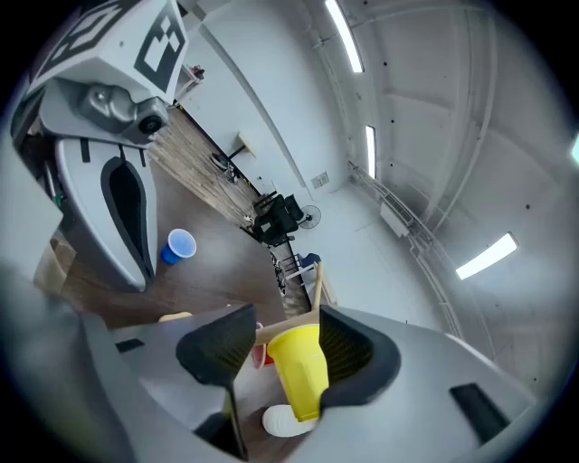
Please tell me the depth of the surface at [384, 163] as seen from the camera. A rough figure will do.
=> From where the picture was taken, the surface at [384, 163] is about 2.5 m away.
How far off is the surface at [404, 267] from whoever took this picture? A rough figure will do.
=> Along the camera's viewing axis, the surface at [404, 267] is 2.6 m out.
the surface at [345, 160] further from lens than the surface at [179, 157]
Yes or no?
=> Yes
what depth is the surface at [273, 137] at
A rough figure will do.
=> Relative to the camera, the surface at [273, 137] sits at a depth of 2.8 m.
Is the surface at [263, 124] more distant from the camera than 5.8 m? Yes or no?
=> No
Distance of the surface at [242, 150] from the lens? A rough figure will do.
=> Looking through the camera, the surface at [242, 150] is about 2.9 m away.
how far away is the surface at [384, 163] from the surface at [273, 137]
A rough figure will do.
=> The straight-line distance between the surface at [273, 137] and the surface at [384, 163] is 2.7 m.
